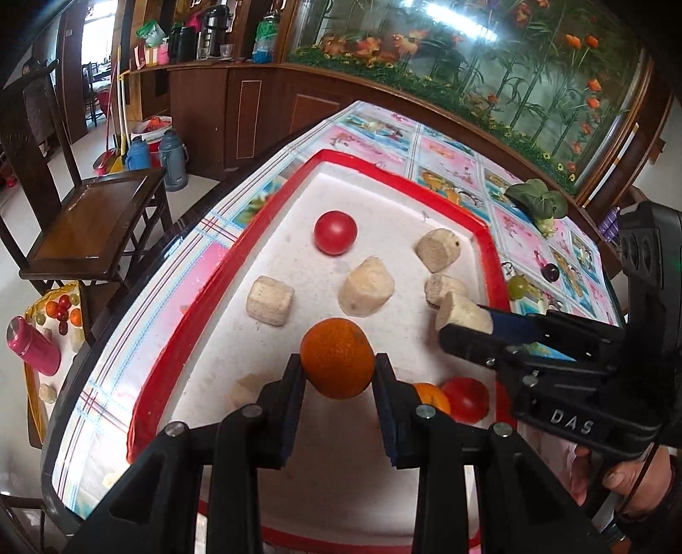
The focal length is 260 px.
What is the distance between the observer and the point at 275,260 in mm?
179

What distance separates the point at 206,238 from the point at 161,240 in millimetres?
35

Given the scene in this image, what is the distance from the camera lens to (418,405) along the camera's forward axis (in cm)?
8.0

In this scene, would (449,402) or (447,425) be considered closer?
(447,425)

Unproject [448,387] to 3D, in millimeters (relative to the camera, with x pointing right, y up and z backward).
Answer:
(65, -55, -137)

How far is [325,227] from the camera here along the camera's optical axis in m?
0.18

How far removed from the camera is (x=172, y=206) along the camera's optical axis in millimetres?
1128

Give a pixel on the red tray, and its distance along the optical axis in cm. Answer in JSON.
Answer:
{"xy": [273, 204], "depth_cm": 17.7}

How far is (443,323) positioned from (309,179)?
18.0 centimetres

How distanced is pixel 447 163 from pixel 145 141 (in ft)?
4.90

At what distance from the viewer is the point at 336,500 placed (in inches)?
4.10

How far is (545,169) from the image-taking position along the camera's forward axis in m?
0.93

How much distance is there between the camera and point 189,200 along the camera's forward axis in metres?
1.18

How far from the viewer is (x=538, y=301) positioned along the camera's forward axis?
0.25 m

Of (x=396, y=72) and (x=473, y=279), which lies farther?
(x=396, y=72)

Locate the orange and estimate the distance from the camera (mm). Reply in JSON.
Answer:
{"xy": [336, 357], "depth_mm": 101}

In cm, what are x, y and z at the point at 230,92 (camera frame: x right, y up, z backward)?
(-51.2, 96.8, -90.6)

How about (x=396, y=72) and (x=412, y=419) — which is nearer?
(x=412, y=419)

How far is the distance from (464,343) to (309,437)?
3.87 inches
